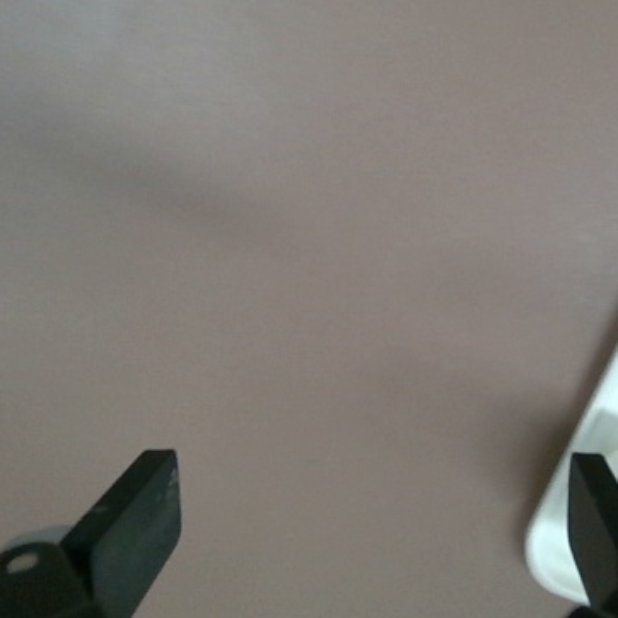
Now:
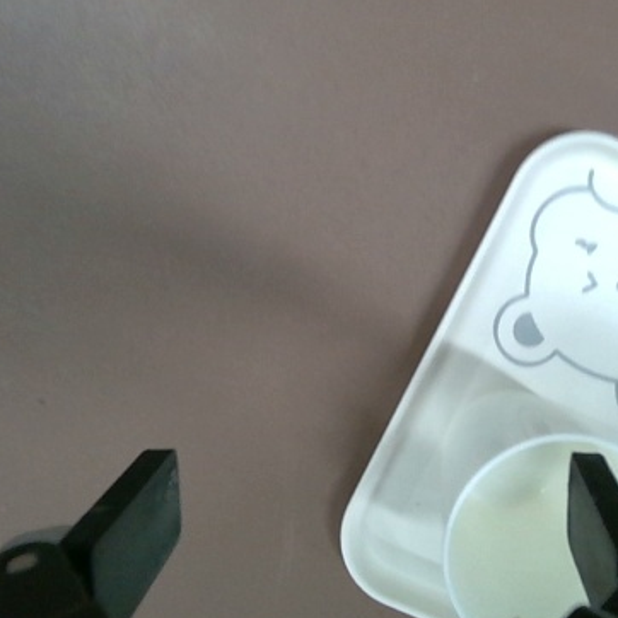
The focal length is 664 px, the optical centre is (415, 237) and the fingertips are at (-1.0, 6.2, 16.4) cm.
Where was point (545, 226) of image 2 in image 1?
out of view
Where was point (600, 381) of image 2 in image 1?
out of view
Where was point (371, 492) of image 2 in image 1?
[548, 517]
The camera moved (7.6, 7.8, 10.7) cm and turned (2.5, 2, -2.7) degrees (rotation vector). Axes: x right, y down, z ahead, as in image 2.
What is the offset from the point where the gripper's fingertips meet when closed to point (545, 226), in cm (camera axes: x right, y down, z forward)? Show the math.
Same point in image 1: out of view, so can't triangulate
Estimated depth: about 28.4 cm
Right of the camera = (x - centre x) * depth / focal length = (545 - 415) * 28.4 / 664 = 5.6 cm
Down from the camera = (y - centre y) * depth / focal length = (226 - 237) * 28.4 / 664 = -0.5 cm
Offset = (right, down, depth) - fingertips = (5.6, -0.5, 28.4) - (-1.0, 6.2, 16.4) = (6.6, -6.7, 12.0) cm
Between the fingers? no
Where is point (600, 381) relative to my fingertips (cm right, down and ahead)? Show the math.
Same point in image 1: out of view, so can't triangulate
Estimated depth: about 29.1 cm
Right of the camera = (x - centre x) * depth / focal length = (600 - 415) * 29.1 / 664 = 8.1 cm
Down from the camera = (y - centre y) * depth / focal length = (381 - 237) * 29.1 / 664 = 6.3 cm
Offset = (right, down, depth) - fingertips = (8.1, 6.3, 29.1) - (-1.0, 6.2, 16.4) = (9.1, 0.1, 12.7) cm
Between the fingers? no
